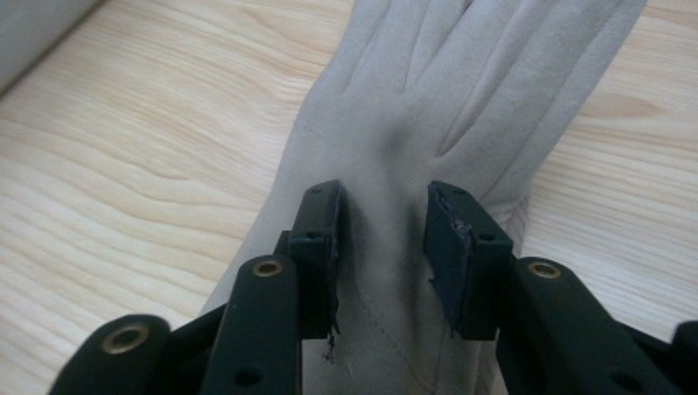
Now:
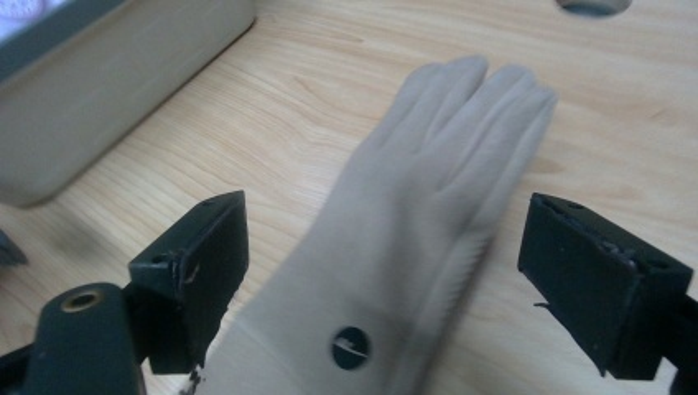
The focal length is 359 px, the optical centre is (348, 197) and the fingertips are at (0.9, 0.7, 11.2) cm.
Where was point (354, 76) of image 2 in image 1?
[330, 1]
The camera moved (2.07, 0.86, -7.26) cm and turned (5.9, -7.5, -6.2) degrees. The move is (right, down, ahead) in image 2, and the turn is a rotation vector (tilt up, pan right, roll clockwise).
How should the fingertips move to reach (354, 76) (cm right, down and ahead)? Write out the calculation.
Same point in image 1: (330, 1)
Lens distortion: small
Corrected for the turn = (330, 1) rotated by (-5.9, 7.5, 6.2) degrees = (395, 47)
Disparity in x = 395 - 354 = 41 px
Pixels from centre = 395 - 348 = 47 px
Depth = (focal length * move right - pixels from centre * move ahead) / disparity = (359 * 2.07 - 47 * (-7.26)) / 41 = (743.13 - (-341.22)) / 41 = 1084.35 / 41 = 26.4 cm
Right of the camera = (x - centre x) * depth / focal length = (354 - 348) * 26.4 / 359 = 0.4 cm
Down from the camera = (y - centre y) * depth / focal length = (76 - 197) * 26.4 / 359 = -8.9 cm
From the fingertips = (right, down, depth) - fingertips = (0.4, -8.9, 26.4) - (0.9, 0.7, 11.2) = (-0.5, -9.6, 15.2) cm
If I closed now, would that point be between the fingertips? no
